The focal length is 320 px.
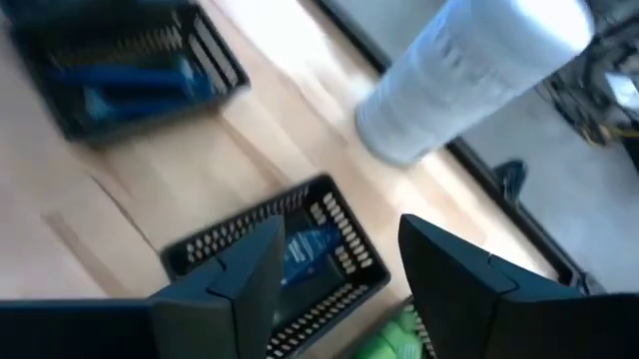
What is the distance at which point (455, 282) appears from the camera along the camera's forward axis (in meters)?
0.076

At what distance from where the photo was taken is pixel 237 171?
1.063 feet

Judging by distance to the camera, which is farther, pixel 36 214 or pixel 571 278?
pixel 571 278

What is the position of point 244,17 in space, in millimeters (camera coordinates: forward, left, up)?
(407, 95, 206)

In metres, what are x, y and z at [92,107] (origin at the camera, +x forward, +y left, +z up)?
(0.277, 0.196, 0.063)

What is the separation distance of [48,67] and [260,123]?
0.190 meters

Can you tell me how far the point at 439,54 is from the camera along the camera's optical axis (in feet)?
0.917

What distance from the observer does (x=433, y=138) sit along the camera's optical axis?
1.129 ft

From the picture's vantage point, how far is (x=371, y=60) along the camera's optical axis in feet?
1.508

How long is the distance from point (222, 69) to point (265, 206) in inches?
5.96

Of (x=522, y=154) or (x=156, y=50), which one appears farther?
(x=522, y=154)

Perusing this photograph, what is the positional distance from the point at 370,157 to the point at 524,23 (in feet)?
0.678

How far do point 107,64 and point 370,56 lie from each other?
1.055ft

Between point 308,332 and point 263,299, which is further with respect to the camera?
point 308,332

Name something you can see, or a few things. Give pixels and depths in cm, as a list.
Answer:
- larger white cylindrical container (468,70): 26.8 cm

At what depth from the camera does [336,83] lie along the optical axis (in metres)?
0.425

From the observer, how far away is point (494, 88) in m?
0.271

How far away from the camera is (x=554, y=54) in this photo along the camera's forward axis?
0.238 m
